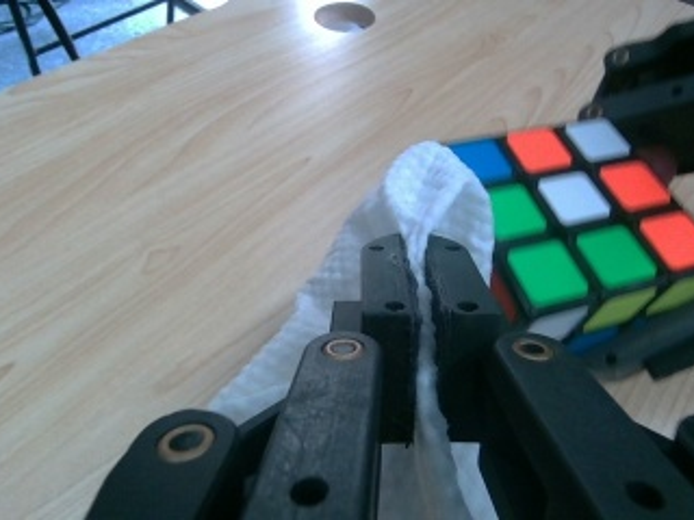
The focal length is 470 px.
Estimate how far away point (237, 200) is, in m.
0.256
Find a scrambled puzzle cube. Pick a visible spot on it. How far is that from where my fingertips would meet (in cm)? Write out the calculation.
Where the fingertips would meet: at (409, 287), depth ≈ 11.2 cm
Scrambled puzzle cube: at (608, 256), depth ≈ 10.9 cm
Forward = object depth - fingertip depth = 10.9 - 11.2 = -0.3 cm
Right of the fingertips ≈ 4.6 cm
Down from the fingertips ≈ -0.7 cm
Total distance = sqrt(forward^2 + right^2 + down^2) = sqrt((-0.3)^2 + 4.6^2 + (-0.7)^2) = 4.7 cm
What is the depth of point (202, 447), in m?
0.057
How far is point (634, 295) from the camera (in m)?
0.108
